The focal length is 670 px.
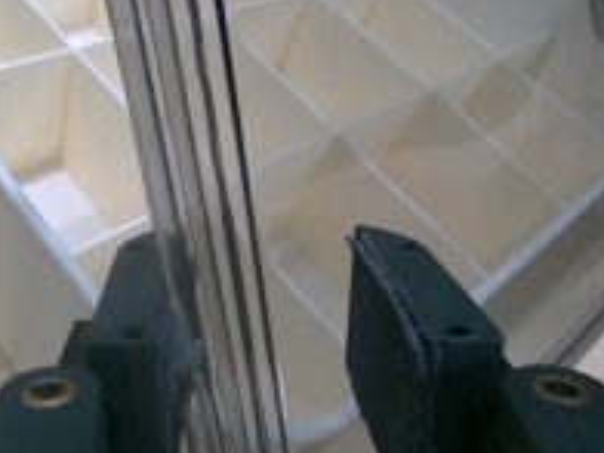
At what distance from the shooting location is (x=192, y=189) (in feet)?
0.24

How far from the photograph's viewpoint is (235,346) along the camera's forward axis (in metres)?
0.08

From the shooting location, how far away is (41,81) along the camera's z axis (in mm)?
195

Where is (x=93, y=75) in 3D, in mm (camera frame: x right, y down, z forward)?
(-62, -45, 195)

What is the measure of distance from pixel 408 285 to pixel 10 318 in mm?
110

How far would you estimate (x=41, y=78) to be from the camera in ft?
0.64

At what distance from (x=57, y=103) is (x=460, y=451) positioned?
0.17 metres

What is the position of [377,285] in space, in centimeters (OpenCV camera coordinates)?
(1.0, 0.8, 9.3)

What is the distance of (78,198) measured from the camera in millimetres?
219

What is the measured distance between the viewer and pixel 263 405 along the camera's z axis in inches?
3.28

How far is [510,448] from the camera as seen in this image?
0.228 ft

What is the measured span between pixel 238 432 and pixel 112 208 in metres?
0.14

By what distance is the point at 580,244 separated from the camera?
0.637 ft

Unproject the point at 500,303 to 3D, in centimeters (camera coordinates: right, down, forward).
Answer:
(4.4, 1.8, 15.9)

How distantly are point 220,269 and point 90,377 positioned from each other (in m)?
0.02

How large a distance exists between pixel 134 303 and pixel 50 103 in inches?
5.77

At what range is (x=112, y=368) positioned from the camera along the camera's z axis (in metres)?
0.07
